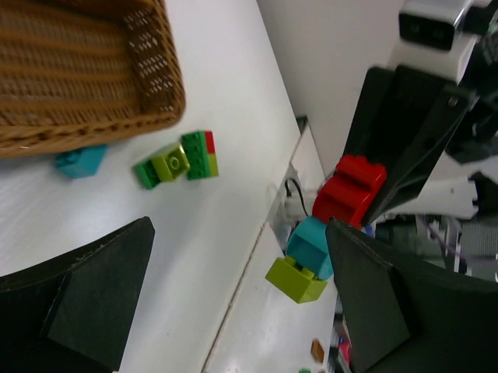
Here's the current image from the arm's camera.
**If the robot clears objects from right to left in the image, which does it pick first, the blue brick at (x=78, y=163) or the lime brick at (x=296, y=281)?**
The lime brick.

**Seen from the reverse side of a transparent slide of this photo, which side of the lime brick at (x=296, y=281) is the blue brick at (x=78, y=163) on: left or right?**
Right.

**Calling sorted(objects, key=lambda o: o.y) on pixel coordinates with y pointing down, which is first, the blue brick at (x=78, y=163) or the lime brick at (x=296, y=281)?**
The blue brick.

